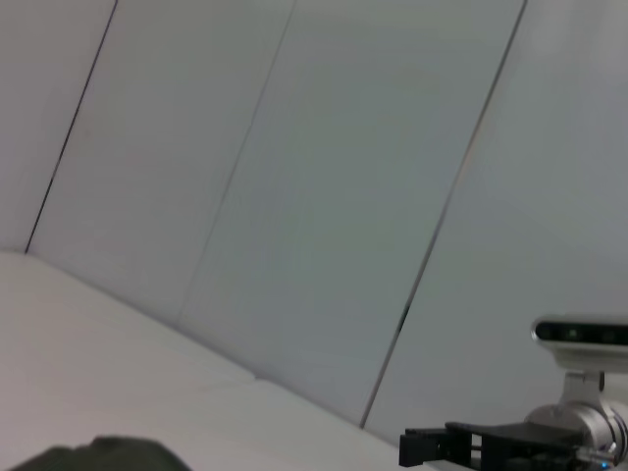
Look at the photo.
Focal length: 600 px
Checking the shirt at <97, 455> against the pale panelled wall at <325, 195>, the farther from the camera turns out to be the pale panelled wall.
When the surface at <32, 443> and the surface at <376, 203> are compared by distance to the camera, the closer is the surface at <32, 443>.
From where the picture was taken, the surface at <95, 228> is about 117.9 cm away.
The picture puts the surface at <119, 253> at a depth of 115.2 cm.
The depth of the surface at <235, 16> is 109.2 cm.
